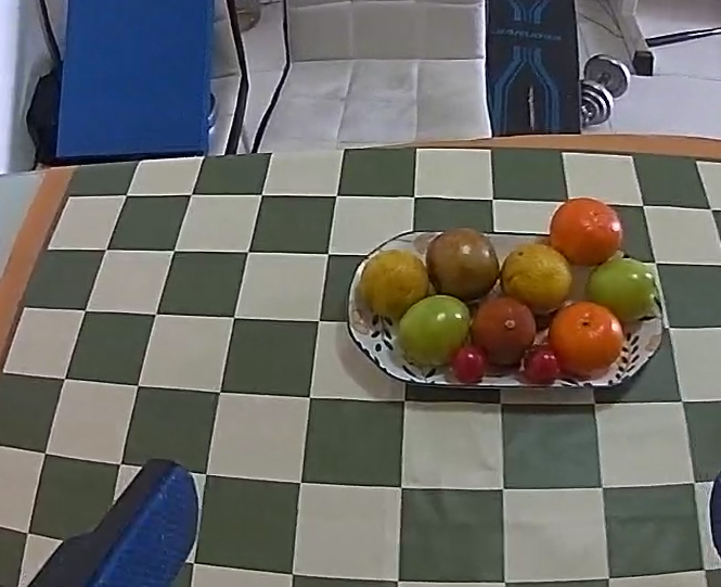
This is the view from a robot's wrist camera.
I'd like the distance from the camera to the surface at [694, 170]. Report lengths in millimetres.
That's 673 mm.
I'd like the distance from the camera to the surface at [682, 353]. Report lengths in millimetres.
About 549 mm.
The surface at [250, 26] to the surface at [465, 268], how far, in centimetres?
194.0 cm
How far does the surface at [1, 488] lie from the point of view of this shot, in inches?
20.7 in.
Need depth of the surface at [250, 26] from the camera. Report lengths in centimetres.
219.0 cm or so.
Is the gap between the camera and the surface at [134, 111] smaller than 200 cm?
Yes.
